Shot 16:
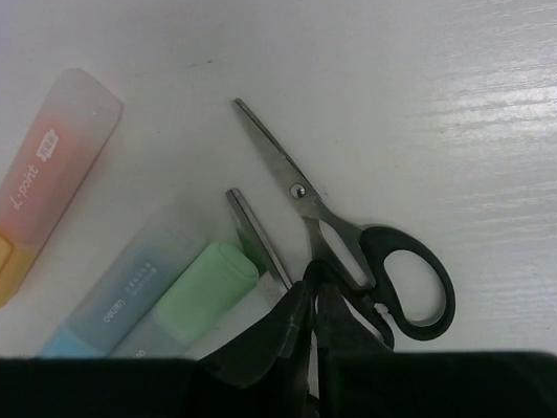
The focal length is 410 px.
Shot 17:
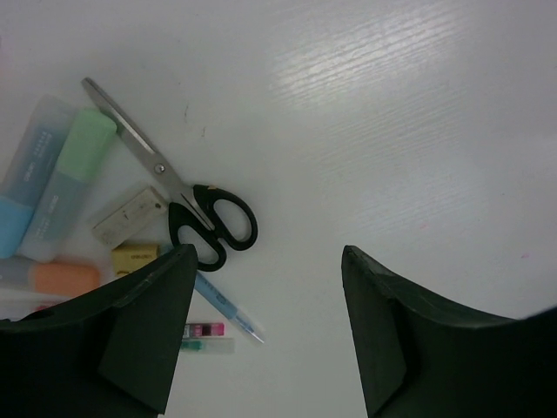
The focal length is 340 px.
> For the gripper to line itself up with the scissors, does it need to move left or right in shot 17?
Left
